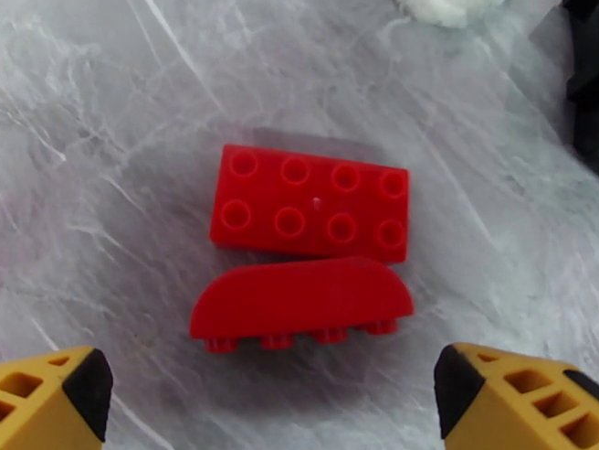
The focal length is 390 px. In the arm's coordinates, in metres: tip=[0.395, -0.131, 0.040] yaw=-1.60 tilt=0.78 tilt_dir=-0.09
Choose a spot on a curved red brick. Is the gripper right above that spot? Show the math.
Curved red brick: at (299, 304)
Spot straight below the gripper: (274, 351)
Gap right in the picture ≈ 0.004 m
Gap up in the picture ≈ 0.018 m
Picture right, in the arm's axes = (cos(yaw), sin(yaw)) = (cos(-1.60), sin(-1.60)) = (-0.029, -1.000)
Picture up, in the arm's axes = (-sin(yaw), cos(yaw)) = (1.000, -0.029)
Move = gap right * picture right + gap up * picture up = 0.004 * (-0.029, -1.000) + 0.018 * (1.000, -0.029) = (0.018, -0.005) m
Goal = tip + move = (0.395, -0.131) + (0.018, -0.005) = (0.413, -0.136) m
Length of the move = sqrt(0.018^2 + (-0.005)^2) = 0.019 m
Lined up (within 0.02 m)? 0.019 < 0.02, so yes
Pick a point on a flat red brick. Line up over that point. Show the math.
Flat red brick: at (309, 202)
Spot straight below the gripper: (274, 351)
Gap right in the picture ≈ 0.009 m
Gap up in the picture ≈ 0.049 m
Picture right, in the arm's axes = (cos(yaw), sin(yaw)) = (cos(-1.60), sin(-1.60)) = (-0.029, -1.000)
Picture up, in the arm's axes = (-sin(yaw), cos(yaw)) = (1.000, -0.029)
Move = gap right * picture right + gap up * picture up = 0.009 * (-0.029, -1.000) + 0.049 * (1.000, -0.029) = (0.049, -0.010) m
Goal = tip + move = (0.395, -0.131) + (0.049, -0.010) = (0.444, -0.141) m
Length of the move = sqrt(0.049^2 + (-0.010)^2) = 0.050 m
Lined up already (within 0.02 m)? 0.050 >= 0.02, so no
